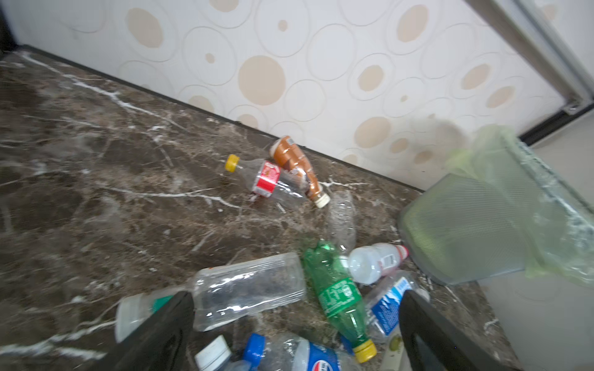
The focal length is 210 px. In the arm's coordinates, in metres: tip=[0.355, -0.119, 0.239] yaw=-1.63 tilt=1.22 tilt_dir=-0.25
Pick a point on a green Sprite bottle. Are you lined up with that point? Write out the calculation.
Green Sprite bottle: pixel (339, 295)
Spot straight below the gripper: (209, 347)
Error right in the picture ~ 0.165 m
Error up in the picture ~ 0.060 m
Picture right, in the arm's axes = (cos(yaw), sin(yaw)) = (cos(-1.63), sin(-1.63)) = (-0.059, -0.998)
Picture up, in the arm's axes = (-sin(yaw), cos(yaw)) = (0.998, -0.059)
Move = error right * picture right + error up * picture up = 0.165 * (-0.059, -0.998) + 0.060 * (0.998, -0.059) = (0.050, -0.168) m
Goal = tip + move = (0.355, -0.119) + (0.050, -0.168) = (0.405, -0.287) m
Length of the move = sqrt(0.050**2 + (-0.168)**2) = 0.175 m
Lined up (within 0.02 m)? 0.175 >= 0.02, so no
